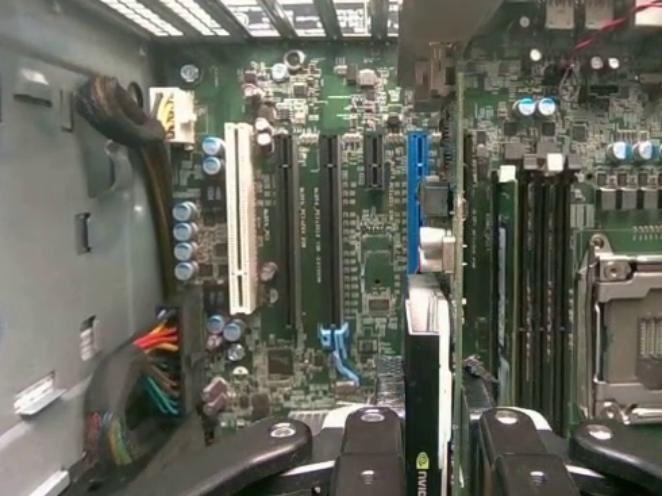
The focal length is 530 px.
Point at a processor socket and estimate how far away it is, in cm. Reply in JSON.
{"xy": [654, 331], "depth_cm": 26.1}
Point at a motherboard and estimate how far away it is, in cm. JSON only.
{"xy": [339, 272], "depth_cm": 24.8}
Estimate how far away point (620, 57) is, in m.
0.25
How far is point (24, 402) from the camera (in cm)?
15.7
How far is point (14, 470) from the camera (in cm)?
15.2
